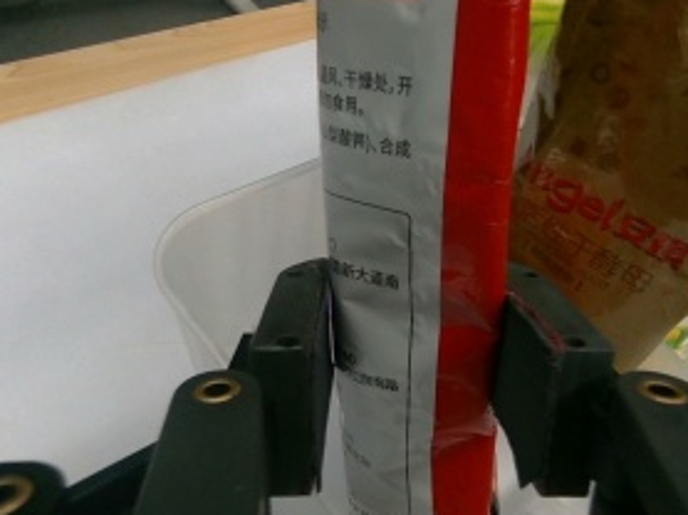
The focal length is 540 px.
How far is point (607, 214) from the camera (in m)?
0.16
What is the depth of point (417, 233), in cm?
8.5
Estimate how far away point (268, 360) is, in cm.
7.5
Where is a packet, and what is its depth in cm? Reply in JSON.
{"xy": [421, 35], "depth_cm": 7.5}
